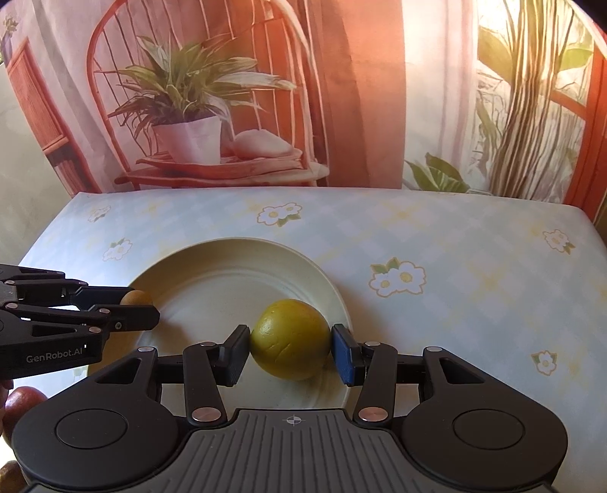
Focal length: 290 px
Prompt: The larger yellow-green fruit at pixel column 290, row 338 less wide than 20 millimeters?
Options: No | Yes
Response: No

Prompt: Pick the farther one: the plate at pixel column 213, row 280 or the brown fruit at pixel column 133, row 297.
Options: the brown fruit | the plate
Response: the plate

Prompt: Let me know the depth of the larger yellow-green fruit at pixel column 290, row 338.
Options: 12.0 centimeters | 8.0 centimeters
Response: 12.0 centimeters

